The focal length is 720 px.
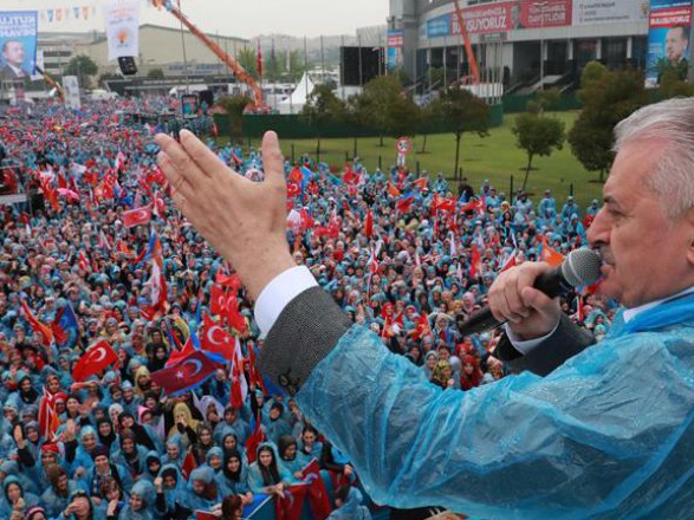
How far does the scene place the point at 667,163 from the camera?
1268mm

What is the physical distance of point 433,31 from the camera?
73.9 meters

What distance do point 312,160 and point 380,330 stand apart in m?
30.2

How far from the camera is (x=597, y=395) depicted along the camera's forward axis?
112 cm

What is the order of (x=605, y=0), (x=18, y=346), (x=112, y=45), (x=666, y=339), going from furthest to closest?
(x=605, y=0) > (x=112, y=45) > (x=18, y=346) > (x=666, y=339)

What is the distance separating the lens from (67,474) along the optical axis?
7228 millimetres

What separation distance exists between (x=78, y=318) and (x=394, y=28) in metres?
72.3

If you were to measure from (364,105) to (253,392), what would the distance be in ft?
105

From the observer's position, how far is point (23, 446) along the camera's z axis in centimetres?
737

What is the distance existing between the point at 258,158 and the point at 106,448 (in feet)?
65.0

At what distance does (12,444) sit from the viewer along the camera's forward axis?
752 centimetres

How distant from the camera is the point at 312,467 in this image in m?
6.70

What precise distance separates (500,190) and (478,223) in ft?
38.8

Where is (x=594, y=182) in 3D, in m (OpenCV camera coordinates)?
(9.99, -3.13, 28.54)

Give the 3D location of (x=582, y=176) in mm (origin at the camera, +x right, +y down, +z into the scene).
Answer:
(10071, -3568, 30223)

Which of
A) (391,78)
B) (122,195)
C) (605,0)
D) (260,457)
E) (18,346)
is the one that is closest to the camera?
(260,457)

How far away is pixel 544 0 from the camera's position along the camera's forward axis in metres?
63.5

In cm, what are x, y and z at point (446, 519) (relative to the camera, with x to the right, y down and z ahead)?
(46, 120, 328)

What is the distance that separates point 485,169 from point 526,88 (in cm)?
3911

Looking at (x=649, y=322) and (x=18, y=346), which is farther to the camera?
(x=18, y=346)

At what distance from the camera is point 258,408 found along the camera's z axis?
837cm

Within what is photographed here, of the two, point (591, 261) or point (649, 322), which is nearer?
point (649, 322)
